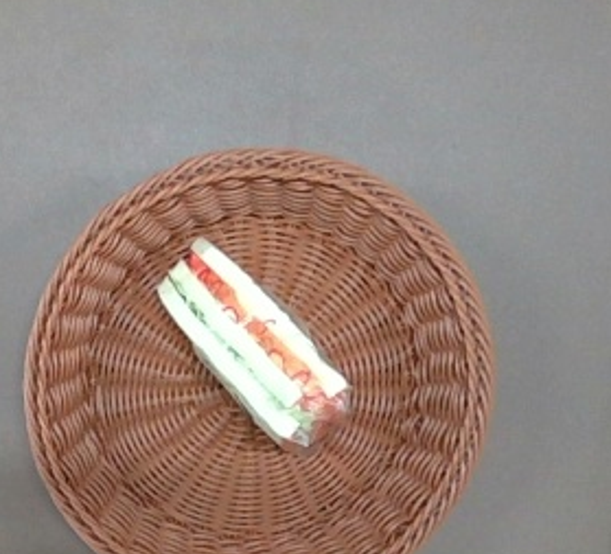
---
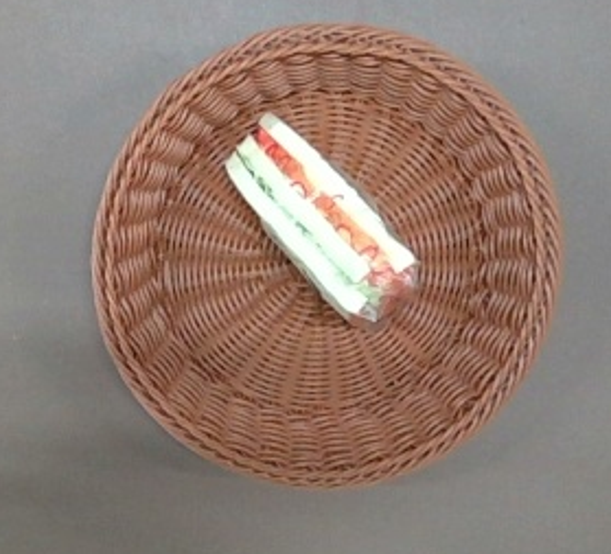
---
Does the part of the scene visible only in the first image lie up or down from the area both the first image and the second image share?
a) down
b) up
b

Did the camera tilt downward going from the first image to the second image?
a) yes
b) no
a

